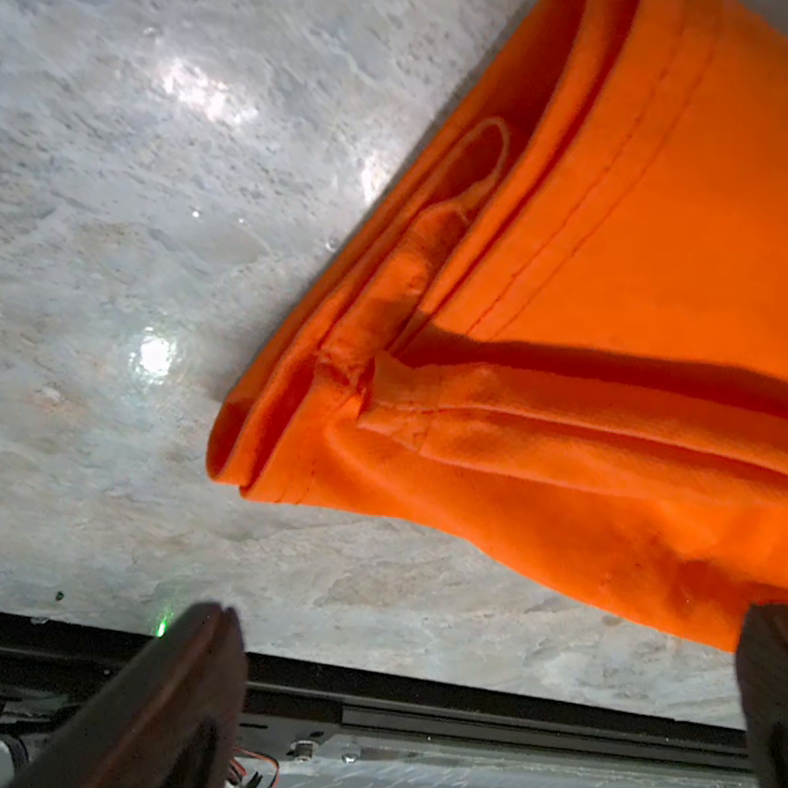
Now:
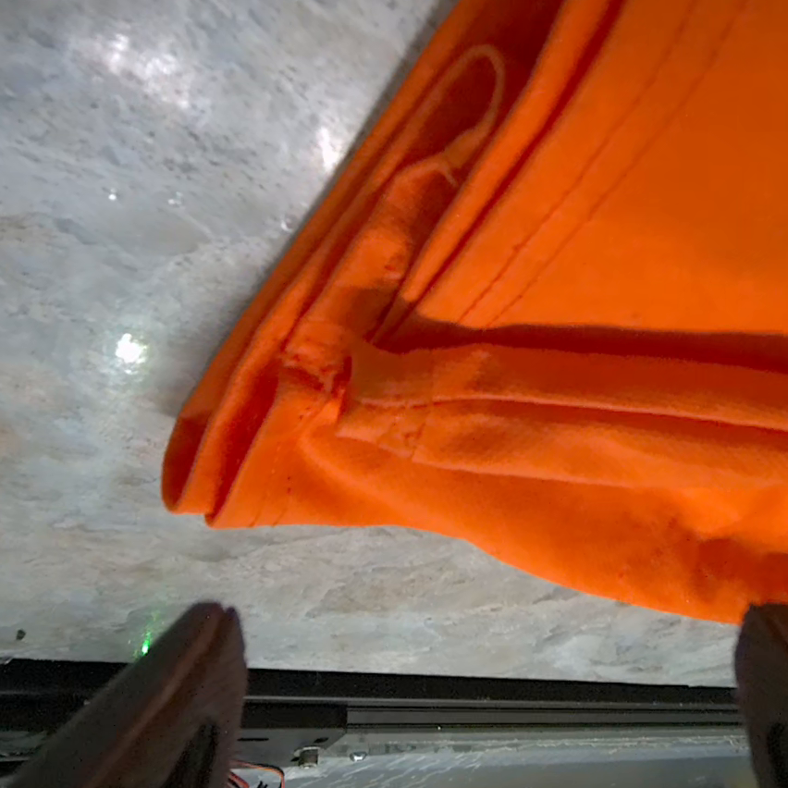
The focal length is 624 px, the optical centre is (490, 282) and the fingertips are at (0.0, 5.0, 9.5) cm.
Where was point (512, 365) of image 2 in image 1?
[508, 382]
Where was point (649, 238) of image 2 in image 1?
[624, 275]
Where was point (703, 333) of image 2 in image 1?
[673, 360]
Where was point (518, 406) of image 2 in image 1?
[511, 418]
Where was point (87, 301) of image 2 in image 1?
[163, 297]
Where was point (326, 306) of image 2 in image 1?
[357, 314]
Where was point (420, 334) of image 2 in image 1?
[433, 344]
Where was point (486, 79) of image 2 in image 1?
[495, 142]
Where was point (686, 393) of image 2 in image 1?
[655, 419]
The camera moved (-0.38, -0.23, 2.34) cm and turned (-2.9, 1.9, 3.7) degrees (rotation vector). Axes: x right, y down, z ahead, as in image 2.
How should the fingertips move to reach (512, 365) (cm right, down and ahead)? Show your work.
Match in image 1: (508, 382)
Lens distortion: small
Corrected for the turn = (508, 382) rotated by (2.9, -1.9, -3.7) degrees = (493, 349)
Parallax in x = 493 - 512 = -19 px
Pixels from centre = 493 - 490 = 3 px
Depth = (focal length * move right - pixels from centre * move ahead) / parallax = (624 * (-0.38) - 3 * 2.34) / (-19) = (-237.12 - 7.02) / (-19) = -244.14 / (-19) = 12.8 cm
Right of the camera = (x - centre x) * depth / focal length = (512 - 490) * 12.8 / 624 = 0.5 cm
Down from the camera = (y - centre y) * depth / focal length = (365 - 282) * 12.8 / 624 = 1.7 cm
From the fingertips = (right, down, depth) - fingertips = (0.5, 1.7, 12.8) - (0.0, 5.0, 9.5) = (0.5, -3.3, 3.3) cm
Would closing now pinch that exact spot? no
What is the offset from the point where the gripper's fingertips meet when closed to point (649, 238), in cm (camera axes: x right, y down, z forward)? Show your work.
Match in image 1: (624, 275)
Lens distortion: small
Corrected for the turn = (624, 275) rotated by (2.9, -1.9, -3.7) degrees = (601, 236)
Parallax in x = 601 - 649 = -48 px
Pixels from centre = 601 - 490 = 111 px
Depth = (focal length * move right - pixels from centre * move ahead) / parallax = (624 * (-0.38) - 111 * 2.34) / (-48) = (-237.12 - 259.74) / (-48) = -496.86 / (-48) = 10.4 cm
Right of the camera = (x - centre x) * depth / focal length = (649 - 490) * 10.4 / 624 = 2.7 cm
Down from the camera = (y - centre y) * depth / focal length = (238 - 282) * 10.4 / 624 = -0.7 cm
From the fingertips = (right, down, depth) - fingertips = (2.7, -0.7, 10.4) - (0.0, 5.0, 9.5) = (2.7, -5.7, 0.9) cm
Would closing now pinch that exact spot? no
